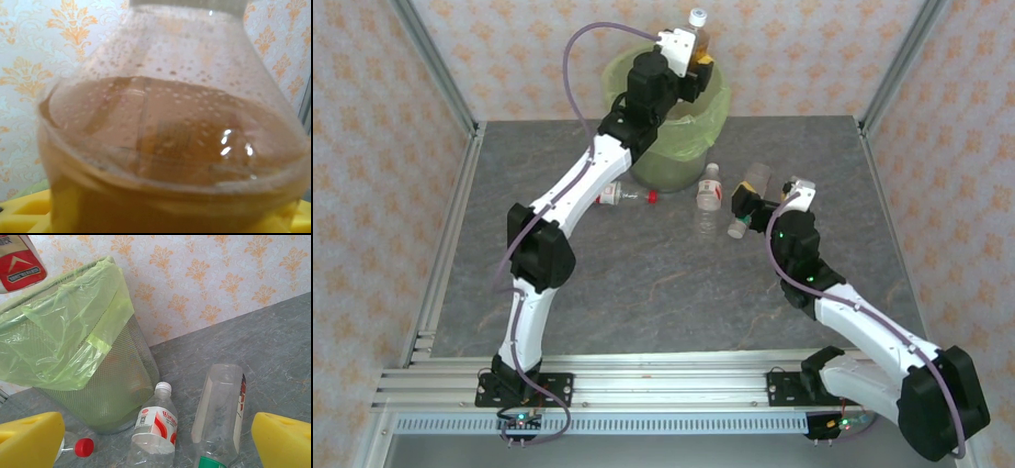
In this image, the depth of the red cap at (83,447) is roughly 339 millimeters.
In camera coordinates, the white-capped bottle at (155,426) has a depth of 287 millimeters.
The distance between the camera and the bin at (73,346) comes out to 244 millimeters.
Between point (91,389) and point (62,427), the one more in the foreground is point (62,427).
Of point (269,284) and the green-capped bottle at (221,404), the one nearer the lens is the green-capped bottle at (221,404).
Comparing how far point (246,449) and point (294,328) are from the camera, the nearer is point (246,449).
